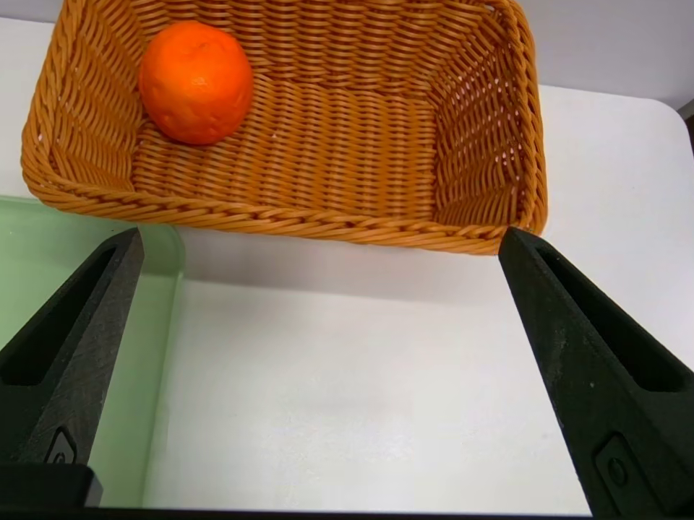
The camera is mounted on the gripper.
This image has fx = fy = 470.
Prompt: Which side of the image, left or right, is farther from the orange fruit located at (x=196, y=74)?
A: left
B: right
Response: B

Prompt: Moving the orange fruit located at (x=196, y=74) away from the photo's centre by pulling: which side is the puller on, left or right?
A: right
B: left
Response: B

